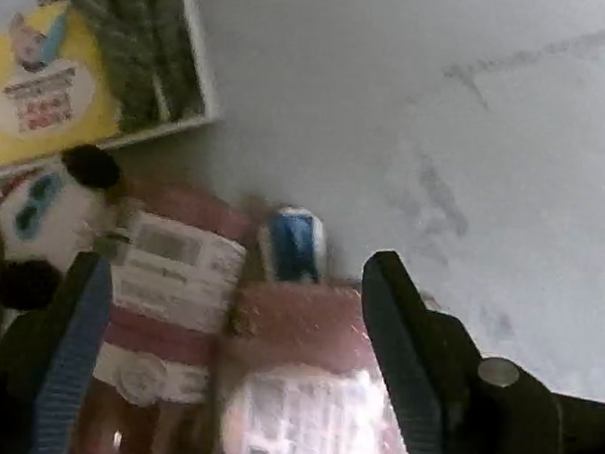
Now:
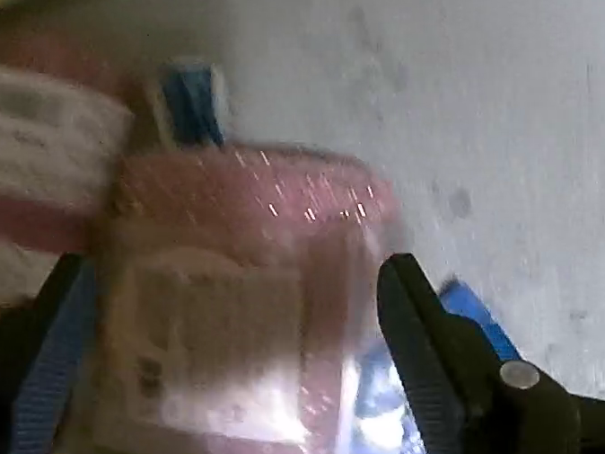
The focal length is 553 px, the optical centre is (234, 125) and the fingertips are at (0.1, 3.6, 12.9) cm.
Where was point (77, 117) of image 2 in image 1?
[210, 258]
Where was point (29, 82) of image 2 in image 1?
[172, 228]
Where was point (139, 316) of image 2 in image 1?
[253, 417]
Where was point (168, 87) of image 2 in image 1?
[275, 230]
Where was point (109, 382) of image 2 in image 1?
out of view
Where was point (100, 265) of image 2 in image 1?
[220, 373]
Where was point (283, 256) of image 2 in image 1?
[370, 369]
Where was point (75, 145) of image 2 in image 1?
[209, 280]
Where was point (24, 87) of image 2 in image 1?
[169, 233]
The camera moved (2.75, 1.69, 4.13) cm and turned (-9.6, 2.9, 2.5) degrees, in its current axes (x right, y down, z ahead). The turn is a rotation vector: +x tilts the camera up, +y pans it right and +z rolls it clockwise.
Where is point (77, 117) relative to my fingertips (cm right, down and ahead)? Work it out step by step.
Same point in image 1: (210, 258)
Lens distortion: small
Corrected for the turn = (210, 258) rotated by (9.6, -2.9, -2.5) degrees = (187, 165)
Disparity in x = 187 - 77 = 110 px
Pixels from centre = 187 - 234 = -47 px
Depth = (focal length * move right - pixels from centre * move ahead) / disparity = (553 * 2.75 - (-47) * 4.13) / 110 = (1520.75 - (-194.11)) / 110 = 1714.86 / 110 = 15.6 cm
Right of the camera = (x - centre x) * depth / focal length = (77 - 234) * 15.6 / 553 = -4.4 cm
Down from the camera = (y - centre y) * depth / focal length = (117 - 125) * 15.6 / 553 = -0.2 cm
From the fingertips = (right, down, depth) - fingertips = (-4.4, -0.2, 15.6) - (0.1, 3.6, 12.9) = (-4.5, -3.8, 2.7) cm
Between the fingers? no
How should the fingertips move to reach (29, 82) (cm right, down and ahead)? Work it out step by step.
Same point in image 1: (172, 228)
Lens distortion: too large to triangulate
Estimated depth ≈ 14.9 cm
Right of the camera ≈ -5.8 cm
Down from the camera ≈ -1.2 cm
From the fingertips = (right, down, depth) - fingertips = (-5.8, -1.2, 14.9) - (0.1, 3.6, 12.9) = (-5.9, -4.8, 2.0) cm
Between the fingers? no
